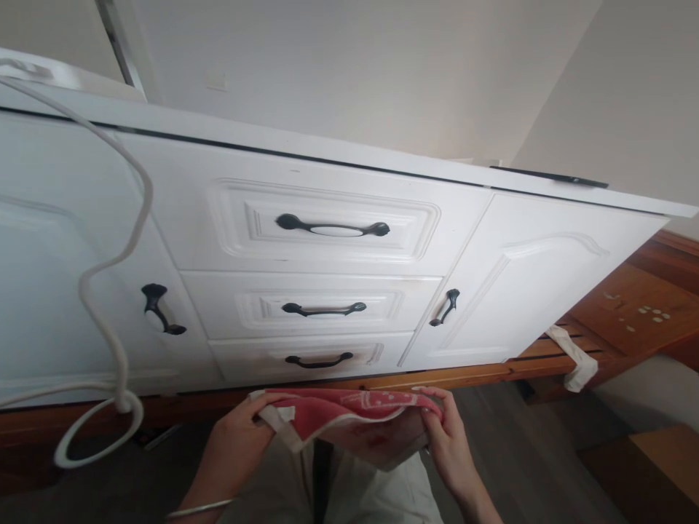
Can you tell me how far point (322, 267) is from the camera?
0.352 m

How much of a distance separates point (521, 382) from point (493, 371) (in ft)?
2.302

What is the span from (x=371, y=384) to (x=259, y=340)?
396 millimetres

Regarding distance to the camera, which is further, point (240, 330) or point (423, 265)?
point (240, 330)

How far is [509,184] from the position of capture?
0.842 ft

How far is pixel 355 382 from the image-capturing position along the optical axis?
0.672m

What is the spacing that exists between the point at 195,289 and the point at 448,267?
39.2 centimetres

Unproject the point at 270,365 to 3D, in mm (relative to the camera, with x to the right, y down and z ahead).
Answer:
(-173, 311, 556)

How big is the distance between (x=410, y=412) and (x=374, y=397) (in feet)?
0.212

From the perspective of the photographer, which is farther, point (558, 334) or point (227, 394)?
point (558, 334)

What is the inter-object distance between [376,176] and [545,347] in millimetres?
1127

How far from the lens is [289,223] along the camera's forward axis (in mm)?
286

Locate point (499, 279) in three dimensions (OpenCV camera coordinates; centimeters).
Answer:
(29.7, 4.8, 40.4)

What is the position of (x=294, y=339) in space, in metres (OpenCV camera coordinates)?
(-0.107, 0.210, 0.493)

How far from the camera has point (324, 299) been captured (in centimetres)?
41.3

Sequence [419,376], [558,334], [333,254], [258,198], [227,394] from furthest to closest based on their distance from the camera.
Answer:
[558,334]
[419,376]
[227,394]
[333,254]
[258,198]

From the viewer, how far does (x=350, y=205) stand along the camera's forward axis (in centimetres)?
28.3

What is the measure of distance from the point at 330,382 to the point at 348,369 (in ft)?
0.468

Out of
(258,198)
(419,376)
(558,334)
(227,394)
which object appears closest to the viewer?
(258,198)

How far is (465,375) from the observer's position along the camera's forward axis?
2.266ft

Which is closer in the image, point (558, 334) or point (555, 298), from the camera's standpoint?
point (555, 298)

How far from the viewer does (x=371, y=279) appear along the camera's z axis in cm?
38.1

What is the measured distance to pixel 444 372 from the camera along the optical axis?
71.6 cm
